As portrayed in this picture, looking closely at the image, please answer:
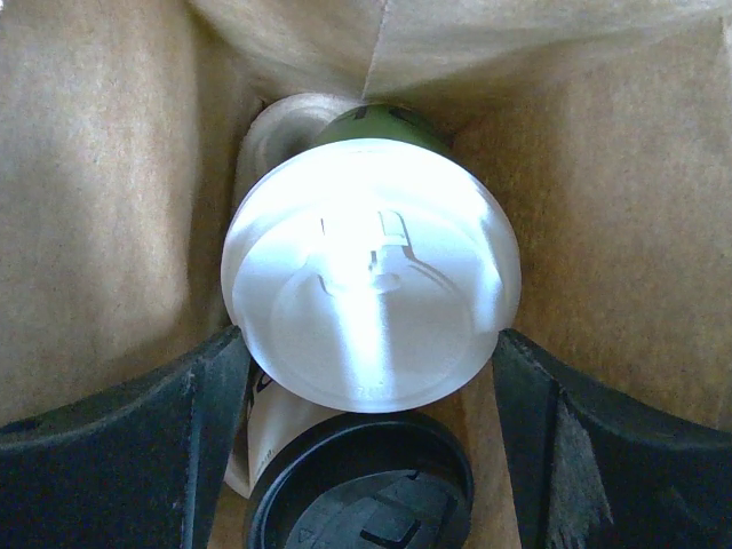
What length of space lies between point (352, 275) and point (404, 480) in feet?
0.213

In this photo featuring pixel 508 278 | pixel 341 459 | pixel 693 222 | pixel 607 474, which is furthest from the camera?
pixel 341 459

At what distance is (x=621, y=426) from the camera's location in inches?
2.79

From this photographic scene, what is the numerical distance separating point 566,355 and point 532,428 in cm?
3.5

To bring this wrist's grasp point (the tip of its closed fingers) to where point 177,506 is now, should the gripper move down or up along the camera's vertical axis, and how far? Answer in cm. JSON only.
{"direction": "down", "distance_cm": 2.6}

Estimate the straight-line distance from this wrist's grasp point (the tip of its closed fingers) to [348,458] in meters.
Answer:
0.038

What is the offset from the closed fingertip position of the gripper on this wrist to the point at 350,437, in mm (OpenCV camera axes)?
(-6, 33, 9)

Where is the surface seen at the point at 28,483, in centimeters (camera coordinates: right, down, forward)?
(-3.9, 2.4, 5.9)

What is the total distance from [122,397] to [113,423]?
15 millimetres

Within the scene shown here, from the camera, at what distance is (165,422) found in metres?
0.094

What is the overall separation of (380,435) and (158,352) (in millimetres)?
70

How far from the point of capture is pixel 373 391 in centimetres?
14.9

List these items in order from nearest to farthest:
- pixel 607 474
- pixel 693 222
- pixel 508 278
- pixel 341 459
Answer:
pixel 607 474
pixel 693 222
pixel 508 278
pixel 341 459

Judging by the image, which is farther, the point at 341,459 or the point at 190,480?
the point at 341,459

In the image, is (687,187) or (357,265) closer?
(687,187)

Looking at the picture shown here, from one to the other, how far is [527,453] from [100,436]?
8.4cm

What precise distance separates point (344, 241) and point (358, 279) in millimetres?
12

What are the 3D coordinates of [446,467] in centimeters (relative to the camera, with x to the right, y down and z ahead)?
(2.5, 6.0, 15.2)

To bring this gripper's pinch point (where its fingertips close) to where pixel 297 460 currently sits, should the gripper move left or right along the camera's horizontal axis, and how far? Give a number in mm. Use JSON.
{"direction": "left", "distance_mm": 22}

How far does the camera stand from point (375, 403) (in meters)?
0.151

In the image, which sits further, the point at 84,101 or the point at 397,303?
the point at 397,303

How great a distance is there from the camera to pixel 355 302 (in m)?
0.137

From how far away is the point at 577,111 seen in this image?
5.23 inches

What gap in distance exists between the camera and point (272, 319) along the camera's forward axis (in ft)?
0.460

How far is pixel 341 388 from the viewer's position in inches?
5.89

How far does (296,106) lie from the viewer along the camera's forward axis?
183mm

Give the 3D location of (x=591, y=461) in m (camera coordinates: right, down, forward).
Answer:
(0.035, 0.029, 0.074)
